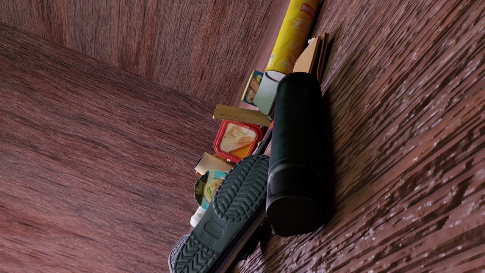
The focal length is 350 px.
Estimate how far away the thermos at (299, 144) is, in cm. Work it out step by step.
Edge pixels: (293, 72), (295, 235)
Real size across the line of sight: about 20.7 cm
Size in the image = sqrt((295 - 293)^2 + (235 - 72)^2) = 163 px
Distance = focal length * real size / size in the image = 350 * 20.7 / 163 = 44.4 cm
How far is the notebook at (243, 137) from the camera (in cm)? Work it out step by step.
Edge pixels: (237, 107), (237, 162)
Real size across the line of sight: about 18.0 cm
Size in the image = 162 - 107 = 55 px
Distance = focal length * real size / size in the image = 350 * 18.0 / 55 = 114.5 cm
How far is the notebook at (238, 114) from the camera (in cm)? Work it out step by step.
Edge pixels: (213, 112), (271, 121)
Real size across the line of sight: about 15.5 cm
Size in the image = sqrt((271 - 213)^2 + (121 - 112)^2) = 59 px
Distance = focal length * real size / size in the image = 350 * 15.5 / 59 = 91.9 cm
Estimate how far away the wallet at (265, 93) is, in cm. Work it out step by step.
Edge pixels: (264, 73), (271, 120)
Real size across the line of sight: about 12.5 cm
Size in the image = sqrt((271 - 264)^2 + (120 - 73)^2) = 48 px
Distance = focal length * real size / size in the image = 350 * 12.5 / 48 = 91.1 cm
